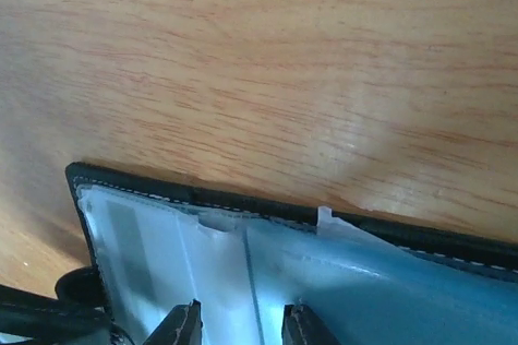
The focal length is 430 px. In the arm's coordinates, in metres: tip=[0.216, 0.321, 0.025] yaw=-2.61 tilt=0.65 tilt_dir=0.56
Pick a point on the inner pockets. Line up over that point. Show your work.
Inner pockets: pixel (219, 265)
Where the gripper would land: (261, 307)
Offset right in the picture ≈ -0.011 m
Offset up in the picture ≈ 0.007 m
Picture right, in the arm's axes = (cos(yaw), sin(yaw)) = (cos(-2.61), sin(-2.61)) = (-0.862, -0.507)
Picture up, in the arm's axes = (-sin(yaw), cos(yaw)) = (0.507, -0.862)
Move = offset right * picture right + offset up * picture up = -0.011 * (-0.862, -0.507) + 0.007 * (0.507, -0.862) = (0.013, 0.000) m
New position = tip + move = (0.216, 0.321) + (0.013, 0.000) = (0.229, 0.321) m
Length of the move = sqrt(0.013^2 + 0.000^2) = 0.013 m
Lined up before the move (within 0.02 m)? 0.013 < 0.02, so yes
